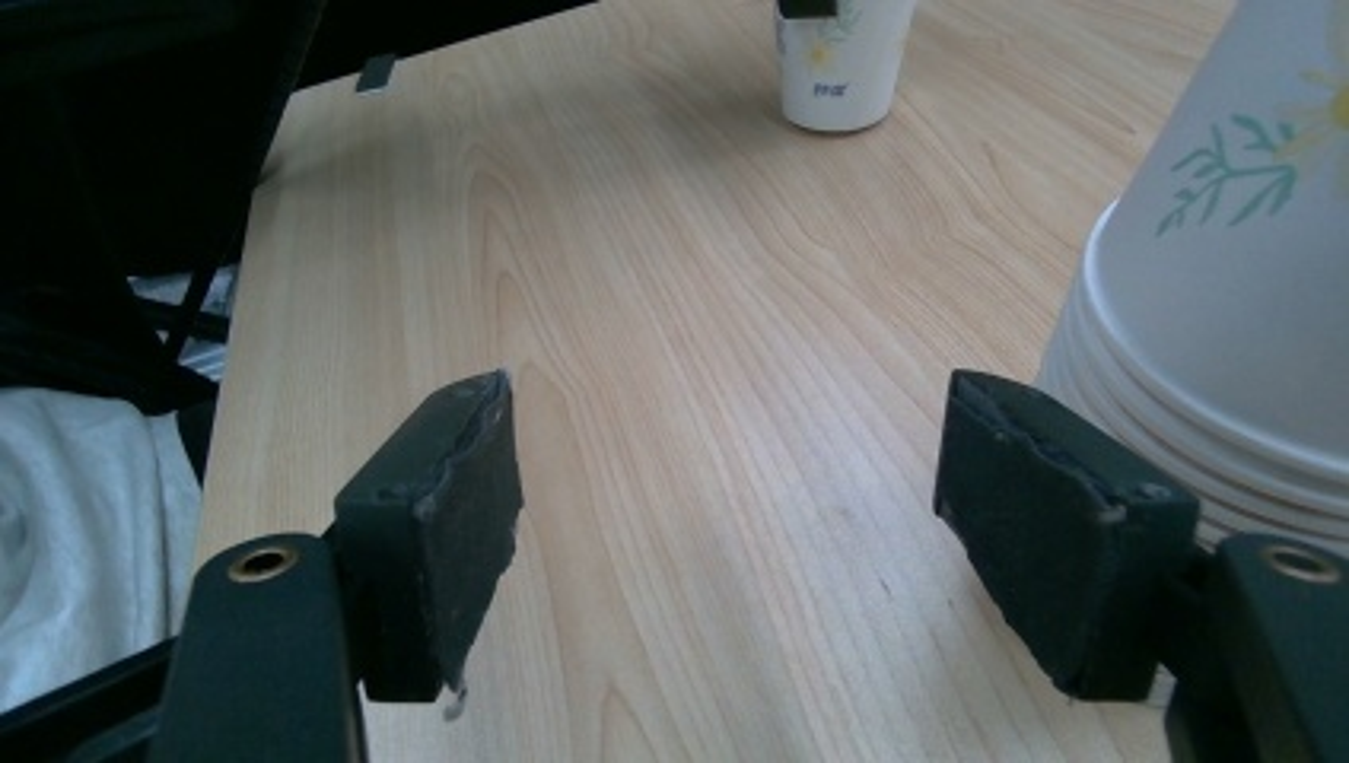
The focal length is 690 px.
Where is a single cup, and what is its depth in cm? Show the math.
Location: (841, 55)
Edges: (781, 66), (898, 66)
Size in pixels = 898 − 781 = 117 px
Physical size ≈ 5.4 cm
Distance from the camera = focal length × physical size ÷ size in pixels = 690 × 5.4 ÷ 117 = 31.8 cm
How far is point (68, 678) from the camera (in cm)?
20.0
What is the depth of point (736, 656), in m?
0.186
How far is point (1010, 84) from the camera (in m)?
0.342
